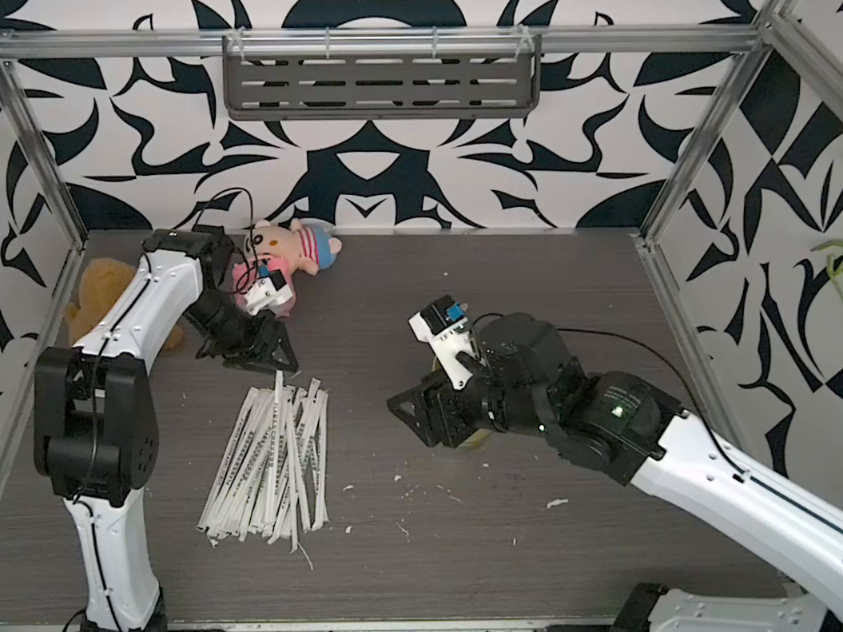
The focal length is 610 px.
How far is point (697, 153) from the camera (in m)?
1.10
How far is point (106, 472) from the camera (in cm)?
52.6
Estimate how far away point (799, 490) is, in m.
0.45
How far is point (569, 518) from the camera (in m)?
0.88
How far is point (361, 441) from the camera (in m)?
0.95
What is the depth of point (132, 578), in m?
0.61
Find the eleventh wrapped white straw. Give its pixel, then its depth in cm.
(320, 514), 86.6 cm
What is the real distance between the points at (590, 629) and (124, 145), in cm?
105.4
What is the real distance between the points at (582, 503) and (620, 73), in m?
0.70
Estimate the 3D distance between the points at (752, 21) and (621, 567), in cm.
84.5
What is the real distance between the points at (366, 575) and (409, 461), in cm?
17.6
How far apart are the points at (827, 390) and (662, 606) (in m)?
0.42
